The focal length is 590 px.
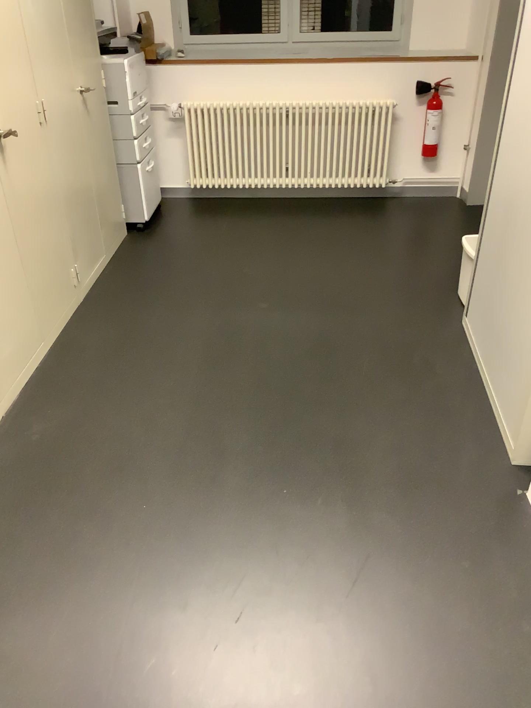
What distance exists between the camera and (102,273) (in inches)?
134

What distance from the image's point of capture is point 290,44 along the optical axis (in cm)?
463

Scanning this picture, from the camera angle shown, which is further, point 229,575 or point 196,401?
point 196,401

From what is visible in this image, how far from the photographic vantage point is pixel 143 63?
12.7 ft

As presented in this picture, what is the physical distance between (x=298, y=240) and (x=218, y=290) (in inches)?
33.2

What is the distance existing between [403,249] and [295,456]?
6.54 feet

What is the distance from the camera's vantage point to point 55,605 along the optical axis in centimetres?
160

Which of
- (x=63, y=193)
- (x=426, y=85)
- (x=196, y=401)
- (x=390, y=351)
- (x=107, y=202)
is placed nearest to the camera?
(x=196, y=401)

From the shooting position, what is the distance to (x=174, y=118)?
14.1 ft

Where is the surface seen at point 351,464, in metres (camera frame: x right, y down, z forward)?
(0.30, 0.41, 2.05)

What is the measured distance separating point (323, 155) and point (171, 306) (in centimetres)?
196

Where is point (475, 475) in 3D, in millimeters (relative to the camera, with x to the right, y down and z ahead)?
(713, 436, 1982)

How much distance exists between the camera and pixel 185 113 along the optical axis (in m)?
4.18

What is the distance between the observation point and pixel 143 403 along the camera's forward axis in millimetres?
2359

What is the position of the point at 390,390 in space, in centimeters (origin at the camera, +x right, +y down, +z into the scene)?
(52, 18, 241)

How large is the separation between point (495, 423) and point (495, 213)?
86 cm

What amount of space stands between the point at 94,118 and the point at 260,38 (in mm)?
1983

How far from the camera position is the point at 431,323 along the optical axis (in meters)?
2.85

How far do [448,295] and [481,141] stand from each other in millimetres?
835

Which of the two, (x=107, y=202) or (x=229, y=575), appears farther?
(x=107, y=202)

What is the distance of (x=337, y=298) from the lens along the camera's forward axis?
10.2 ft

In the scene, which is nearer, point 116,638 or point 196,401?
point 116,638

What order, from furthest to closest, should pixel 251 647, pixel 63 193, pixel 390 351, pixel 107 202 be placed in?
pixel 107 202
pixel 63 193
pixel 390 351
pixel 251 647
